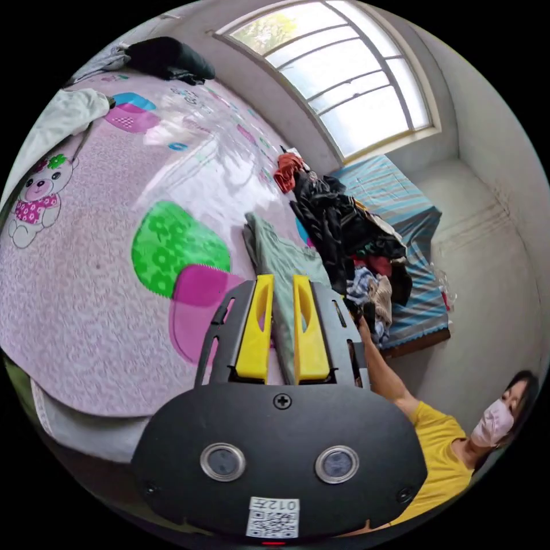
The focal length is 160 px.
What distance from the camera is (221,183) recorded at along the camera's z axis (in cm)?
36.7

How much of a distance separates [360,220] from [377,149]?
1928 mm

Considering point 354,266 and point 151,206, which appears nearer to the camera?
point 151,206

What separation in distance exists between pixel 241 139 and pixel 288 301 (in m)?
0.751

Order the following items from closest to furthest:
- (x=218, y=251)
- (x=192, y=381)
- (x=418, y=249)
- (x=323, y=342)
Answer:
(x=323, y=342) < (x=192, y=381) < (x=218, y=251) < (x=418, y=249)

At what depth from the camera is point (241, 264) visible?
298 millimetres

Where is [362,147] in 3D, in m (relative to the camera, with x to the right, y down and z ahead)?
(1.370, -2.019, 1.876)

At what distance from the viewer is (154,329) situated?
0.145 metres

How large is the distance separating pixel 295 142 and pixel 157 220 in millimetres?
2311

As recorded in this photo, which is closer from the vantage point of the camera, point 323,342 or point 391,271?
point 323,342

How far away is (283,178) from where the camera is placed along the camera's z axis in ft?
2.392

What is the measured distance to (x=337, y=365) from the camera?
0.062 meters

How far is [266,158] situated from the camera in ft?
2.411

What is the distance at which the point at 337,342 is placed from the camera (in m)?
0.072

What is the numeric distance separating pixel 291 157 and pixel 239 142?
35.4 cm

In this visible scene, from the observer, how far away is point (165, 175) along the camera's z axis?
0.217 metres

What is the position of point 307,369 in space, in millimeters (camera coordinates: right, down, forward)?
(14, 40, 62)

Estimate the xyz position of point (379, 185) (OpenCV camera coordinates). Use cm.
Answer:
(125.1, -108.5, 155.1)

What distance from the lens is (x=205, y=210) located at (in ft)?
0.922

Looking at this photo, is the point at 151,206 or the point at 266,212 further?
the point at 266,212

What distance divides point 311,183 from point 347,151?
6.506 ft

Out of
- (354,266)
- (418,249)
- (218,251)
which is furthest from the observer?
(418,249)

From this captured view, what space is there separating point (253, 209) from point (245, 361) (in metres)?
0.446
